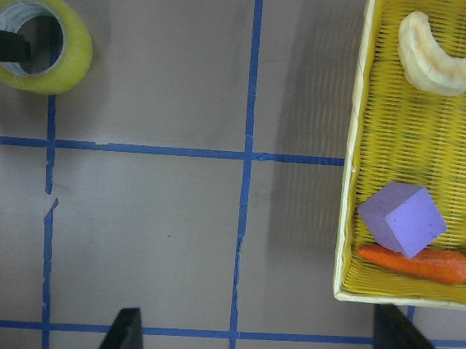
Question: From fingertips to the tape, what's the distance? In cm, please. Roughly is fine. Write numbers in words.
Answer: forty-two centimetres

